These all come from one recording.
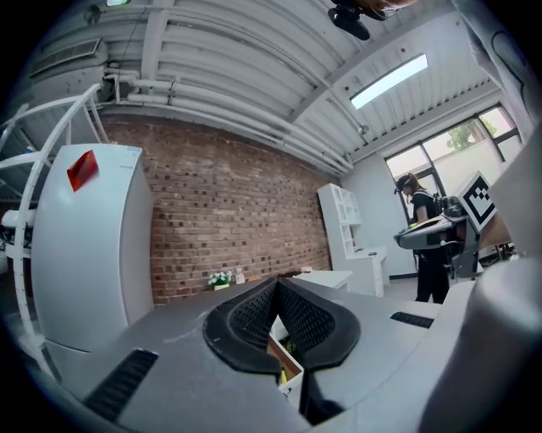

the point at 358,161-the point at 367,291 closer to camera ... The point at 367,291
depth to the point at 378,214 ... 7 feet
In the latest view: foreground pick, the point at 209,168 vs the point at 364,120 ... The point at 209,168
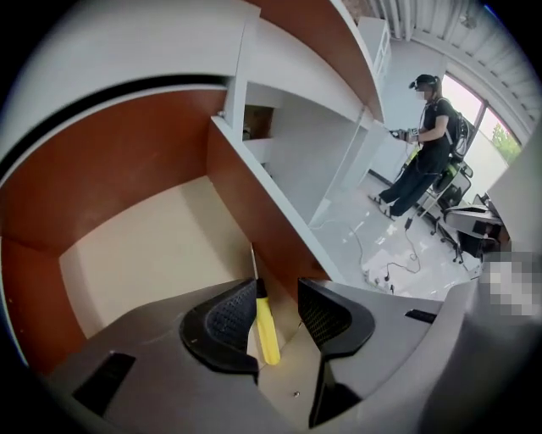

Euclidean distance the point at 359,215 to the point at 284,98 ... 4 feet
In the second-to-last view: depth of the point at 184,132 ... 4 feet
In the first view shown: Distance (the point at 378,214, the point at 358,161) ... 4 feet
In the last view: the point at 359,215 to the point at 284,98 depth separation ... 2 feet
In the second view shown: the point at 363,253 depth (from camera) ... 3 feet
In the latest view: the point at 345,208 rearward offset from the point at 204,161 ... 3 feet
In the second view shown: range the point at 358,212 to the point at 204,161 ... 4 feet
